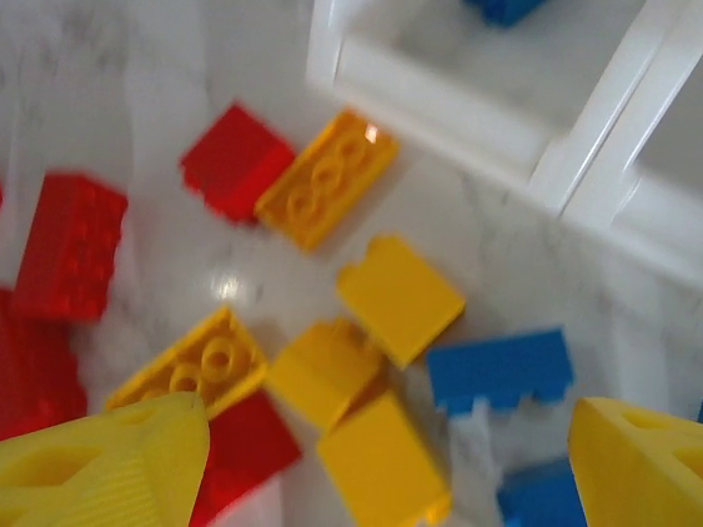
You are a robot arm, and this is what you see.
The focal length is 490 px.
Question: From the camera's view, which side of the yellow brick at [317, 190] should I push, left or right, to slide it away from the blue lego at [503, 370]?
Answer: right

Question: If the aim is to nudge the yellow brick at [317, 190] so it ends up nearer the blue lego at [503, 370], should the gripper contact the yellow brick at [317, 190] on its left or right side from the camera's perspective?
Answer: left

